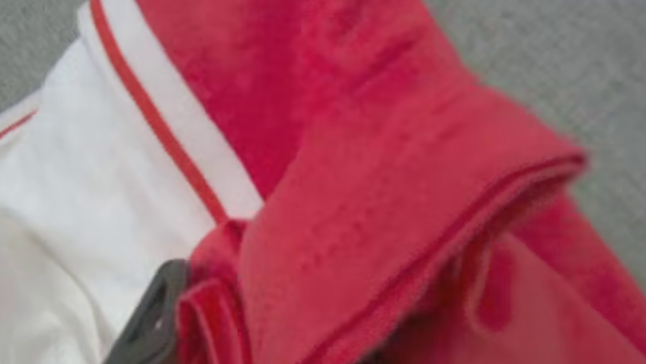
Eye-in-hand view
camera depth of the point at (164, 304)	9.4 centimetres
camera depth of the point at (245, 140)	11.2 centimetres
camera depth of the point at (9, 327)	10.9 centimetres
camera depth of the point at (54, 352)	11.0 centimetres
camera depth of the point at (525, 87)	12.0 centimetres
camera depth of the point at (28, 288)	11.2 centimetres
